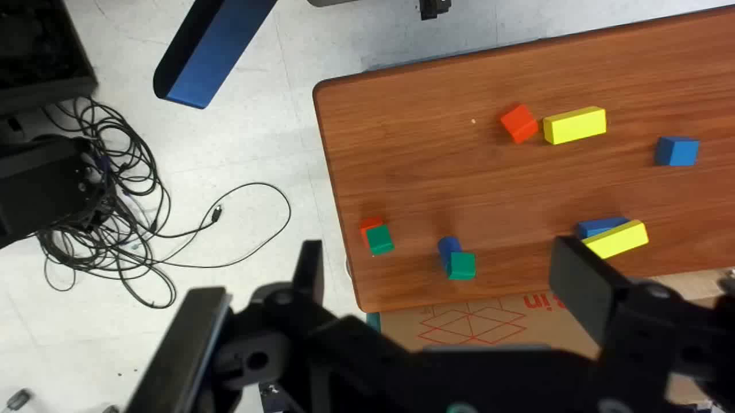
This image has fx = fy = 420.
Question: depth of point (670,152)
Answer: 0.515 metres

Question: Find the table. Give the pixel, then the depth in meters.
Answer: (401,131), 0.543 metres

